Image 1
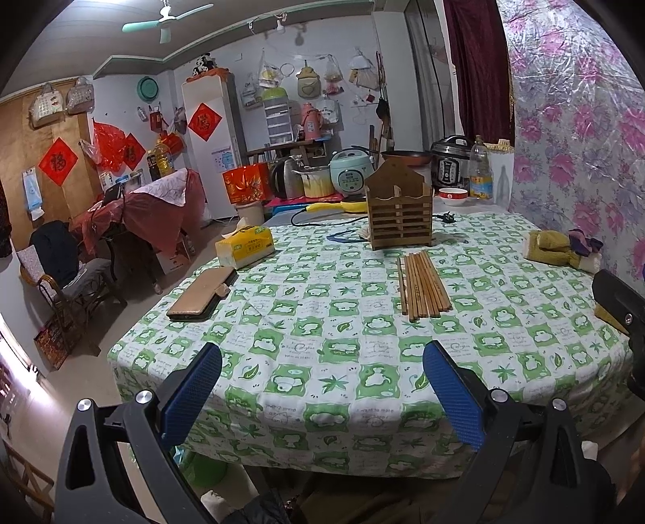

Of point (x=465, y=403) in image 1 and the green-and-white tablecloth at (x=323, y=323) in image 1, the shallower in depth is point (x=465, y=403) in image 1.
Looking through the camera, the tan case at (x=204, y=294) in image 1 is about 41.2 cm away.
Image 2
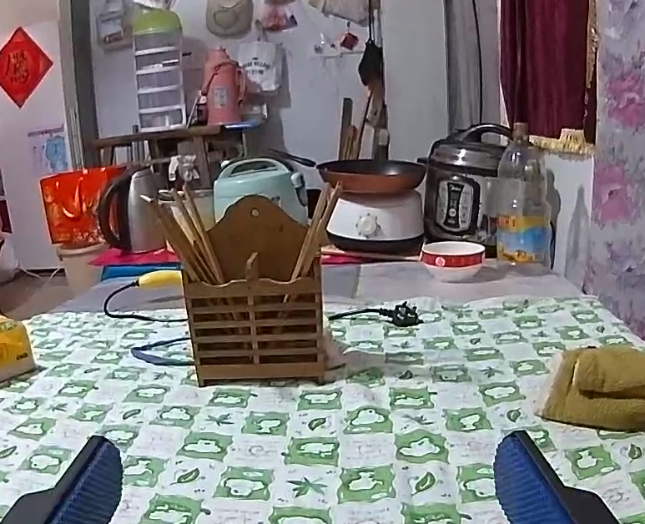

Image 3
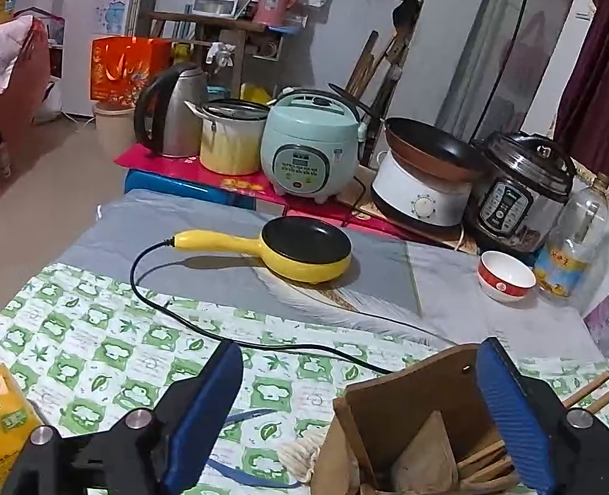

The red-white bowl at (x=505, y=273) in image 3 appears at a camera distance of 62.2 cm.
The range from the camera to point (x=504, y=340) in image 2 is 62.2 cm.
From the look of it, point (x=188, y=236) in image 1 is 198.9 cm from the camera.
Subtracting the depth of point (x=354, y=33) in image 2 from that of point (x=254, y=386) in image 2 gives -195.9 cm.
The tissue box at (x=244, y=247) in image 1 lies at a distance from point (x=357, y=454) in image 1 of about 46.4 cm.
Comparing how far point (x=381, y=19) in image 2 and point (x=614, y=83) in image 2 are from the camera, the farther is point (x=381, y=19) in image 2.
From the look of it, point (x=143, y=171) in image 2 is 130.0 cm from the camera.
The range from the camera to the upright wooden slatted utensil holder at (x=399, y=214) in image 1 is 51.3 cm.
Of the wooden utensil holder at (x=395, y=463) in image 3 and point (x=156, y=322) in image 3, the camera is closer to the wooden utensil holder at (x=395, y=463) in image 3.
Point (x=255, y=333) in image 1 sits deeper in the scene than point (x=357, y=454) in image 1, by 9.9 cm.
